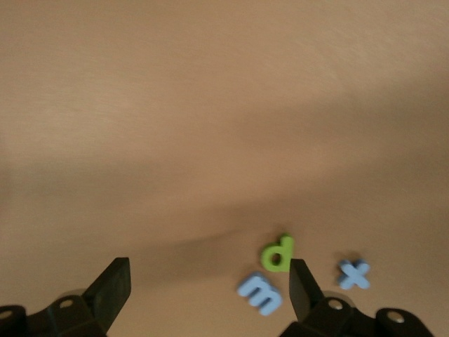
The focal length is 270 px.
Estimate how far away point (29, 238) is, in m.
0.230
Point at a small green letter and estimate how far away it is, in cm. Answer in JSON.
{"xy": [279, 263], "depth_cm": 22.8}
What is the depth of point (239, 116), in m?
0.208
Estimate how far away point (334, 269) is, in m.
0.235
